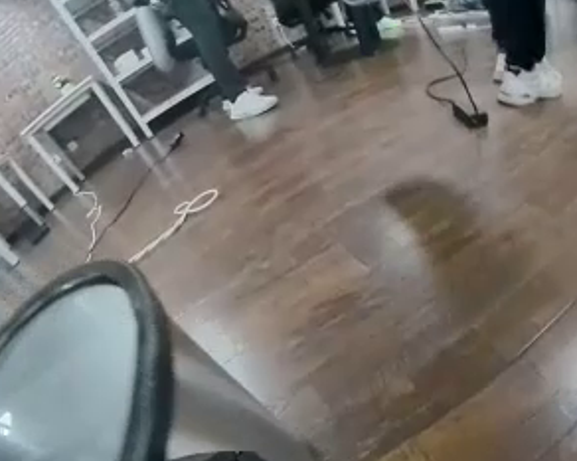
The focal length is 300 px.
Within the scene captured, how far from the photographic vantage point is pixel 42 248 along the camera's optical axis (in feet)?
4.82

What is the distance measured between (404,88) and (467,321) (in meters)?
0.90

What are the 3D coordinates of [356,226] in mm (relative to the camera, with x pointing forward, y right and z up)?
(523, 116, 9)

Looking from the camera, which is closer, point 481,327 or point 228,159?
point 481,327

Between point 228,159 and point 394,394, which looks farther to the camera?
point 228,159

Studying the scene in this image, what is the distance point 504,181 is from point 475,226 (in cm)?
13.4

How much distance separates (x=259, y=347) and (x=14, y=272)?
2.01m

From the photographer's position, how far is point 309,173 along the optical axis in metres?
0.74

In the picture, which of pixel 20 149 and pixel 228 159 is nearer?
pixel 228 159

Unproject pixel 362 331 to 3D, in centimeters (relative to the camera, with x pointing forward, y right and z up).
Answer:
(36.0, 9.6, -12.2)

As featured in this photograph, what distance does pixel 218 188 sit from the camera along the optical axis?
89.1 centimetres

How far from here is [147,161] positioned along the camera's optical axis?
173.0cm

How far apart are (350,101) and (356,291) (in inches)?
32.91

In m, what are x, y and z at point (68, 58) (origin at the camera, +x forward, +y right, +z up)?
(2.393, -1.992, 1.807)

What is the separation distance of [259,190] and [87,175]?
110.21 inches

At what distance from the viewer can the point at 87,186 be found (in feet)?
7.18

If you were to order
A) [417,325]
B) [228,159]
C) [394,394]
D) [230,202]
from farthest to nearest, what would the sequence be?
[228,159] > [230,202] > [417,325] > [394,394]

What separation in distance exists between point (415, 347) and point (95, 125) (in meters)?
3.42

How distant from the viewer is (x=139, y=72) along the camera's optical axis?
2471 millimetres

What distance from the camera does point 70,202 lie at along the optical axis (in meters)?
2.09

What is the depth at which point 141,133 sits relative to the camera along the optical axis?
2.60m

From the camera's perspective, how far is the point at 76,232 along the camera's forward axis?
4.305 feet

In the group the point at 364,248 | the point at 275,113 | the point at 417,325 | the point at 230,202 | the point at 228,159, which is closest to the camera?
the point at 417,325
